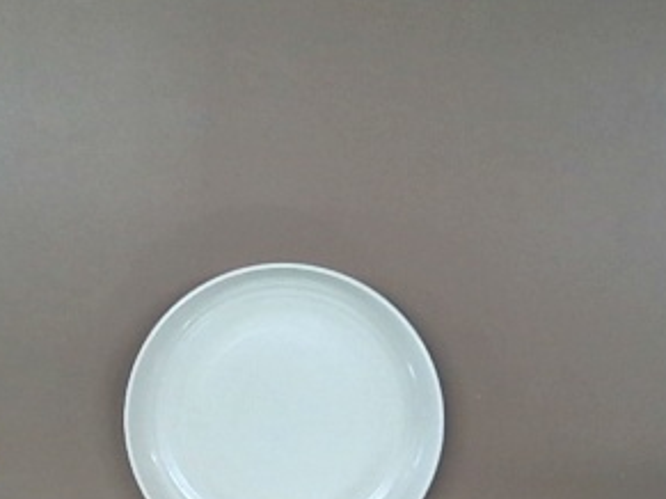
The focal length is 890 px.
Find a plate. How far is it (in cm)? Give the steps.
Location: (284, 406)
Endpoints: (124, 420), (442, 420)
Apparent span = 442 - 124 = 318 px
Physical span: about 19.9 cm
Depth = focal length * physical span / apparent span = 890 * 19.9 / 318 = 55.7 cm
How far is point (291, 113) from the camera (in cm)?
54.7
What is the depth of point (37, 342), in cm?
57.1
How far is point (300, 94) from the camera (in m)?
0.545
